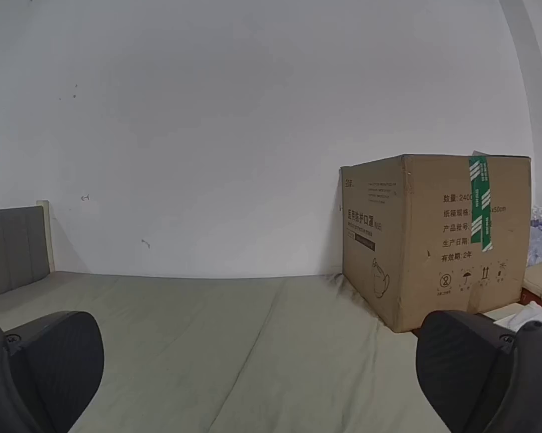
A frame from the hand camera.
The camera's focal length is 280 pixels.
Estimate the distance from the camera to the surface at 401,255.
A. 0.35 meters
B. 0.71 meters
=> B.
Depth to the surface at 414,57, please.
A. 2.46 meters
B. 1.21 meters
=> B.
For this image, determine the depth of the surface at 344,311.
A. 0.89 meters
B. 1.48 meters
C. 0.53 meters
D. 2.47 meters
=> A.
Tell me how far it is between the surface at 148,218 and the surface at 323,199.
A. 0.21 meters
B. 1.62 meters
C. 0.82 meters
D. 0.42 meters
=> C.
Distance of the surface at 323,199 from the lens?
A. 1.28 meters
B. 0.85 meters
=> A.
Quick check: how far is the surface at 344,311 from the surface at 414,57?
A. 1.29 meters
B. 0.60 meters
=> A.
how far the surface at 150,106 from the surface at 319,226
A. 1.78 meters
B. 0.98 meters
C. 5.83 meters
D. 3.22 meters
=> B.
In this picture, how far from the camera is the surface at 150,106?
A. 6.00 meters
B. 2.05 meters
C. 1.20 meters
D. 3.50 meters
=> C.
